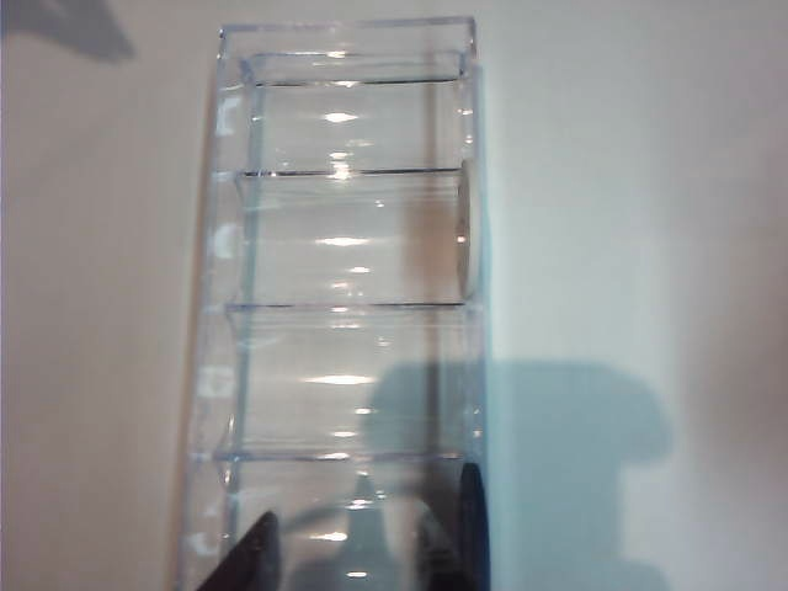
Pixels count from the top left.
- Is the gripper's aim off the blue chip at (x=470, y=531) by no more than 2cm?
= No.
